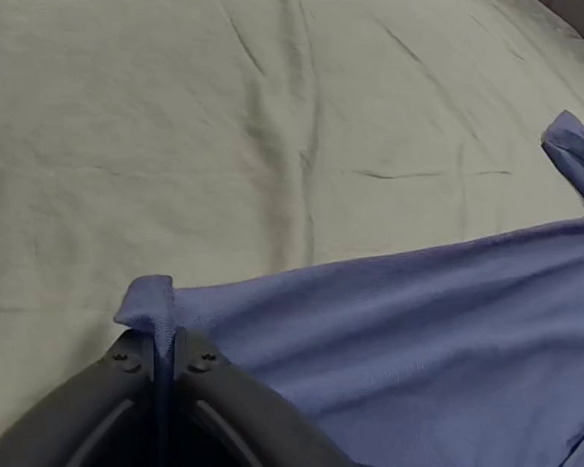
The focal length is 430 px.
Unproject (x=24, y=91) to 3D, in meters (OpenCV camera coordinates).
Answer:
(-0.161, -0.084, 0.213)

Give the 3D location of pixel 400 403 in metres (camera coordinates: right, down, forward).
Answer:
(0.048, 0.070, 0.170)

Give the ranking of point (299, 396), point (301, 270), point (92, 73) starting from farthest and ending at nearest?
point (92, 73) > point (301, 270) > point (299, 396)

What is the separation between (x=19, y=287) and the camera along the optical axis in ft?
0.49

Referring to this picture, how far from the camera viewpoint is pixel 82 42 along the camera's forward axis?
260mm

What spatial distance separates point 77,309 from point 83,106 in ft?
0.43

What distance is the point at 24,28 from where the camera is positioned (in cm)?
25.0

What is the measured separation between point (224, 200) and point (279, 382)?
0.329ft

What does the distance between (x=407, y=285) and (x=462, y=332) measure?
0.04 m

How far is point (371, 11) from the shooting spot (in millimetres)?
473

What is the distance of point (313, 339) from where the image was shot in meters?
0.17

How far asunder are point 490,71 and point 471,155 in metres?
0.22

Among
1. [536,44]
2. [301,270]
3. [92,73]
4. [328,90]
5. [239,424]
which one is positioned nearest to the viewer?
[239,424]

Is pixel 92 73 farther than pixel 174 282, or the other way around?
pixel 92 73

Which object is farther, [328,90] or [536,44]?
[536,44]

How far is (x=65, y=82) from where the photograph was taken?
0.754 feet

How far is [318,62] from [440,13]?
355 mm

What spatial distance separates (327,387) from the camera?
162 mm

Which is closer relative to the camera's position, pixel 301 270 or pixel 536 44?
pixel 301 270

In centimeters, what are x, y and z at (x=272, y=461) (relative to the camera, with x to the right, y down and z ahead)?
(-0.1, 4.2, 7.4)

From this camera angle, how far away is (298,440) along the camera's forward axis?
78 millimetres

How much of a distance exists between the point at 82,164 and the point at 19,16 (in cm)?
18.4

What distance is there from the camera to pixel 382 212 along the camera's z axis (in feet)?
0.83
